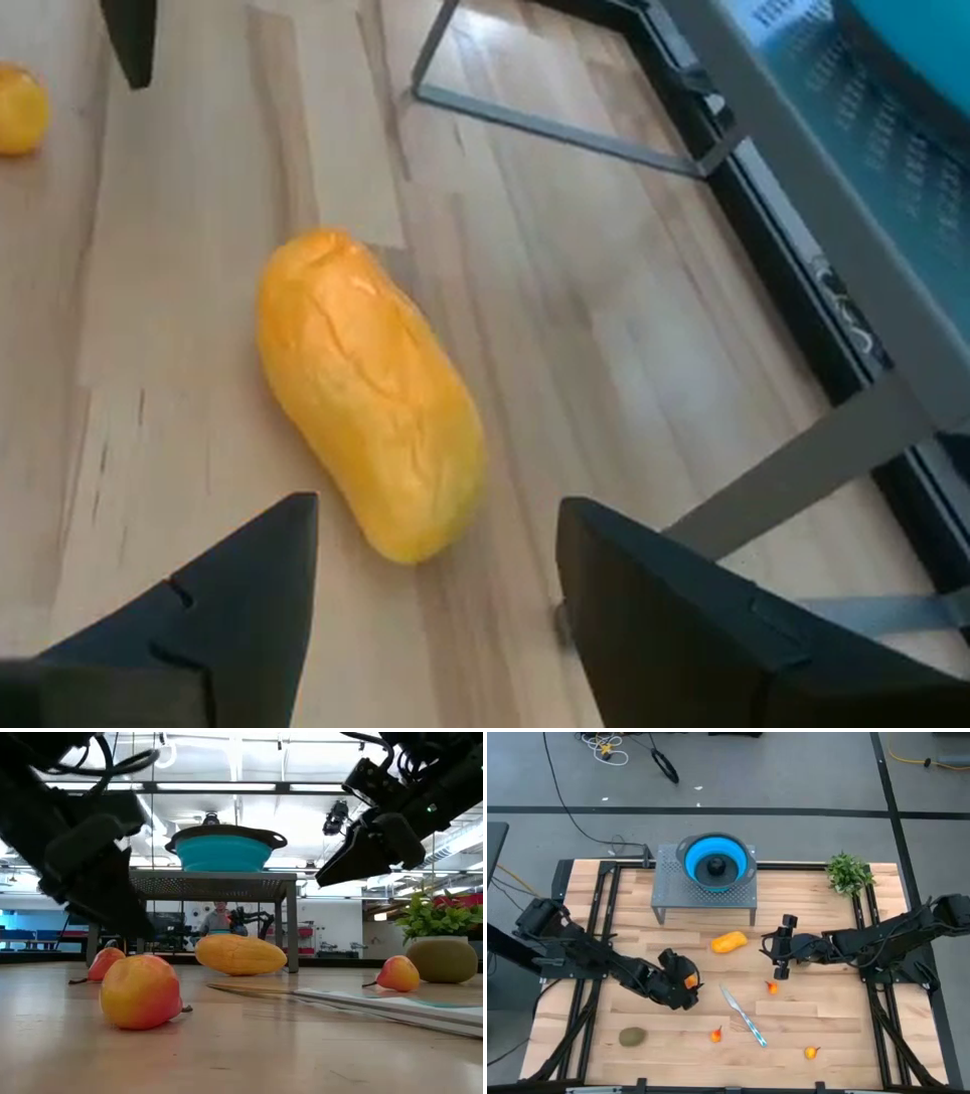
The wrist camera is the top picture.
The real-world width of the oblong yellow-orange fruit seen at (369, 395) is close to 5.4 centimetres.
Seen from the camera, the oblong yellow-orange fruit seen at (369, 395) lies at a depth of 21.8 centimetres.
